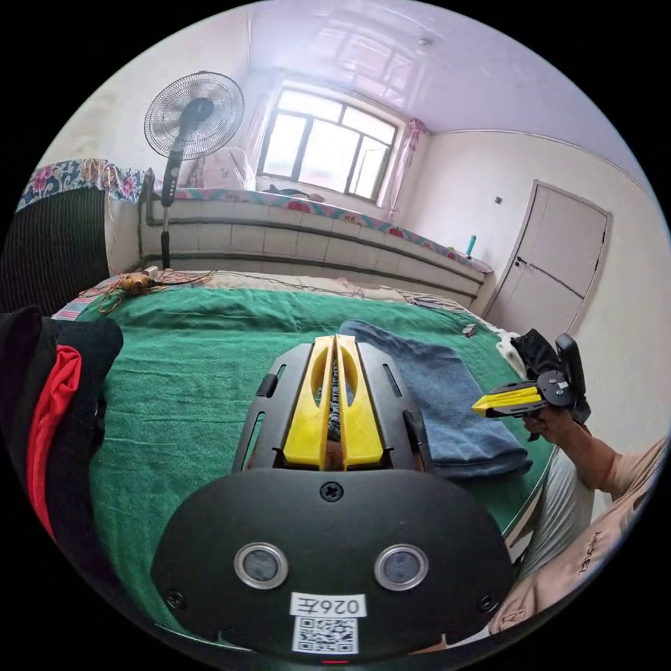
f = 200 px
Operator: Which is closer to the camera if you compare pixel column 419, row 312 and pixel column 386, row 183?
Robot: pixel column 419, row 312
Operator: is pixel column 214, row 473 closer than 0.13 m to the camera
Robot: no
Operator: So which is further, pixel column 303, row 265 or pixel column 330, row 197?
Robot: pixel column 330, row 197
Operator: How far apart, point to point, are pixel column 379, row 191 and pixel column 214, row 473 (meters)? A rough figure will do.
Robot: 4.3
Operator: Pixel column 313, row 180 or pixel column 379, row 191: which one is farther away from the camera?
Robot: pixel column 379, row 191
